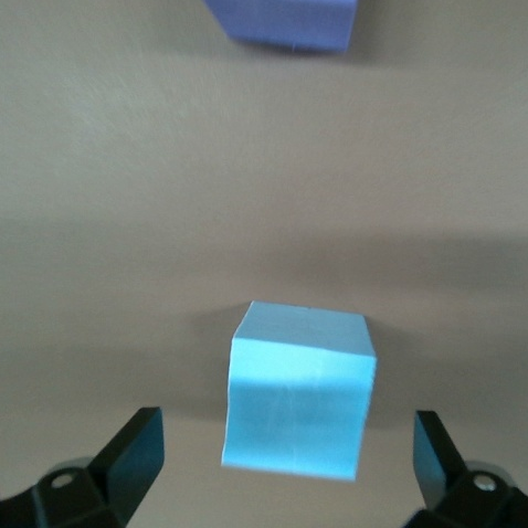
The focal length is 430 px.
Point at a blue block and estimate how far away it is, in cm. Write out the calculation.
Position in the image: (299, 389)
Edge pixels: (228, 382), (370, 399)
Size in the image = √((370 − 228)² + (399 − 382)²) = 143 px
Real size ≈ 5.9 cm
Depth = focal length × real size ÷ size in the image = 430 × 5.9 ÷ 143 = 17.7 cm
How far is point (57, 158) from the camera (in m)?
0.220
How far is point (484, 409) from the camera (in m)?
0.252
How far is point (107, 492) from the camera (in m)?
0.112
